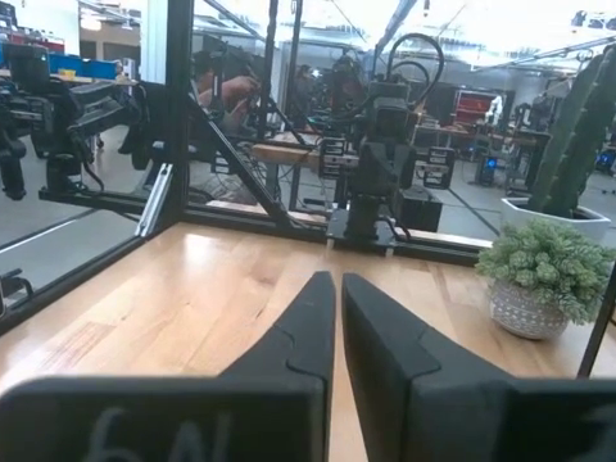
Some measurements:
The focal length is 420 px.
Estimate the true distance between the spot at x=570, y=334 and the spot at x=307, y=411.
Answer:
24.8 inches
Camera distance of the spot at x=220, y=227?
Answer:
31.5 inches
distance the spot at x=30, y=220 and the spot at x=291, y=232
Answer:
123.4 inches
